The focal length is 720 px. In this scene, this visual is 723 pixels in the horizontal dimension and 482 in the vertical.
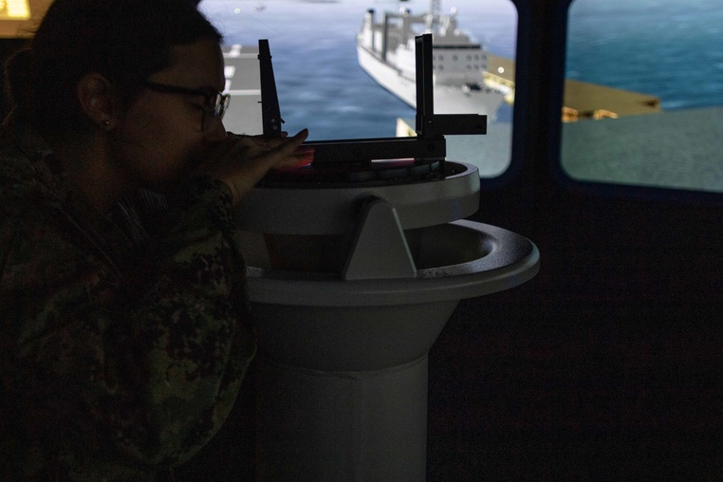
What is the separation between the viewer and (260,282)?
1156mm

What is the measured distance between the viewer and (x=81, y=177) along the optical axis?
1078mm

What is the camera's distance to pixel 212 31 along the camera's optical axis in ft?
3.64

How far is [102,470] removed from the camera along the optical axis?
1004 mm

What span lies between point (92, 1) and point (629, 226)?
304 centimetres

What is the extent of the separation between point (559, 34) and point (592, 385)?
1.59m

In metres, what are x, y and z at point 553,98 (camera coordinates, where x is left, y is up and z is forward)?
(-0.90, 0.67, 3.40)

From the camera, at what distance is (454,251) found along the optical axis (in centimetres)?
159

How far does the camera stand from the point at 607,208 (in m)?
3.53

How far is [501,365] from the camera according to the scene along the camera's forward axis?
131 inches

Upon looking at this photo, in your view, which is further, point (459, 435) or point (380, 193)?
point (459, 435)

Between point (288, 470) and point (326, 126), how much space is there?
2233 millimetres

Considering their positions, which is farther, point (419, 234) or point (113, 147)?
point (419, 234)

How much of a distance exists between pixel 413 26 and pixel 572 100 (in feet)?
2.75

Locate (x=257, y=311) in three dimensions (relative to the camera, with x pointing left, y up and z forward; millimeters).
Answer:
(188, -128, 1301)

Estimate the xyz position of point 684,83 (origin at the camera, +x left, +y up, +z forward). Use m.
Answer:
(-1.94, 0.94, 4.37)

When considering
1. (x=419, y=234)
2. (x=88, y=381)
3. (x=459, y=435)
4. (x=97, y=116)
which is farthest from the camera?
(x=459, y=435)

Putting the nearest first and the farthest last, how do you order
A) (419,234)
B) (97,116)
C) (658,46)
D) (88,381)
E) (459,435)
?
(88,381), (97,116), (419,234), (459,435), (658,46)

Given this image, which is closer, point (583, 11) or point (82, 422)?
point (82, 422)

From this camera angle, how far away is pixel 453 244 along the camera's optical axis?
1603mm

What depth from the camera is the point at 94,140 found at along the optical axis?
3.51ft

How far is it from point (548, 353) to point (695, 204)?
95 centimetres

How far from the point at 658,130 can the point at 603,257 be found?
2097mm
